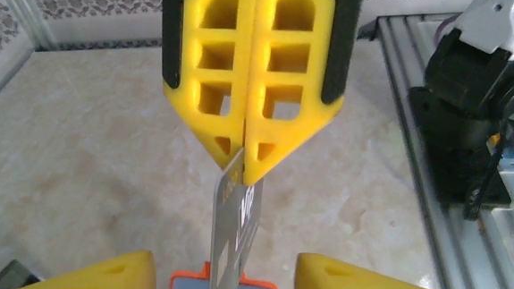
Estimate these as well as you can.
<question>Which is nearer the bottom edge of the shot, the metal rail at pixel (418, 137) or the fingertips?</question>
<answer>the fingertips</answer>
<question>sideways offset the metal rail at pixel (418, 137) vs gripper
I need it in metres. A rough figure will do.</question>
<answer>right: 0.25 m</answer>
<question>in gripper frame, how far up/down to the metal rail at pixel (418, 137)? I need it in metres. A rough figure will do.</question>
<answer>down: 0.12 m</answer>
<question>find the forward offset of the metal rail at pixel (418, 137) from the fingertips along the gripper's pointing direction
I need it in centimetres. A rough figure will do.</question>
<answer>34 cm</answer>
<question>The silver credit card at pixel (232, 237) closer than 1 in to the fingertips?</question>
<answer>yes</answer>
